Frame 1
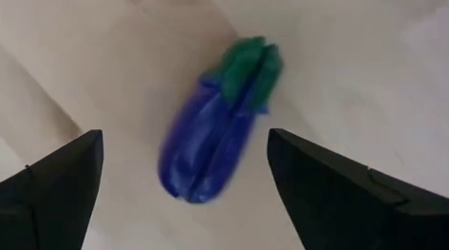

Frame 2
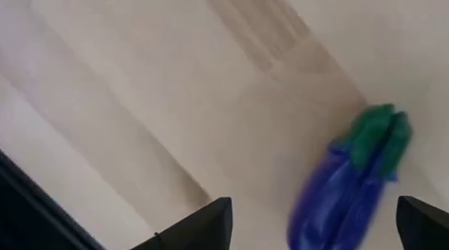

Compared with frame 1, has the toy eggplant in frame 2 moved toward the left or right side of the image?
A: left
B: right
B

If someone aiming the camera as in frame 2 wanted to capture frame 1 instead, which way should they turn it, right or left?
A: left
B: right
B

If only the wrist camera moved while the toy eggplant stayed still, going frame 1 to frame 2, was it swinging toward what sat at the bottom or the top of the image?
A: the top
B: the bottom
A

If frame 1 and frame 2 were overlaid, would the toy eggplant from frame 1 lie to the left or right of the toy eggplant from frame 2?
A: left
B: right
A

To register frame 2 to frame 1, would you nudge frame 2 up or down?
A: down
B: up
B

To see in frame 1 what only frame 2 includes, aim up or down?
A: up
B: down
A

